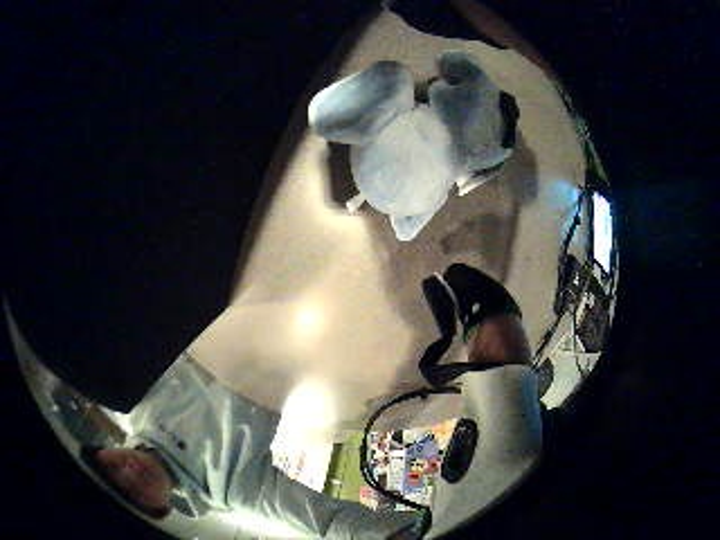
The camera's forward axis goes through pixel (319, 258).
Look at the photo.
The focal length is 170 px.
Tell me which of the point at 318,343 and the point at 415,239 is more distant from the lens.
(A) the point at 318,343
(B) the point at 415,239
=> A
What's the distance from my viewpoint to the point at 385,282?
(A) 127 millimetres
(B) 76 millimetres
=> A
Depth reading at the point at 271,205?
(A) 123 millimetres
(B) 209 millimetres
=> A
Depth of the point at 320,217 from the viewer?
(A) 195 millimetres
(B) 119 millimetres
(C) 526 millimetres
(D) 320 millimetres
=> B
What's the range from the camera to the point at 331,298?
(A) 596 millimetres
(B) 291 millimetres
(C) 143 millimetres
=> C
